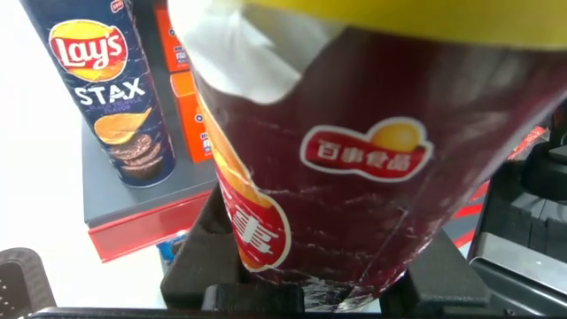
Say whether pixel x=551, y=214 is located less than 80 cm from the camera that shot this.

Yes

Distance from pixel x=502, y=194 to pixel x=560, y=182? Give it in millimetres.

About 69 mm

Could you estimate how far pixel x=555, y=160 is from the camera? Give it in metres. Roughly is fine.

About 0.40 m

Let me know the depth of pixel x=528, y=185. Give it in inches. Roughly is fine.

About 17 in

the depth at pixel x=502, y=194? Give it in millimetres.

About 451 mm

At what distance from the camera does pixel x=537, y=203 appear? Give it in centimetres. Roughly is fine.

About 43 cm

